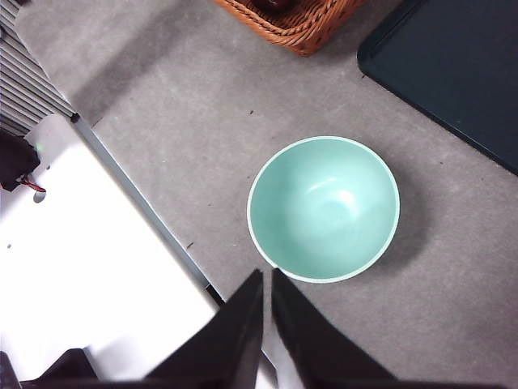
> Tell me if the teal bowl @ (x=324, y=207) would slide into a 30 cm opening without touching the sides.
Yes.
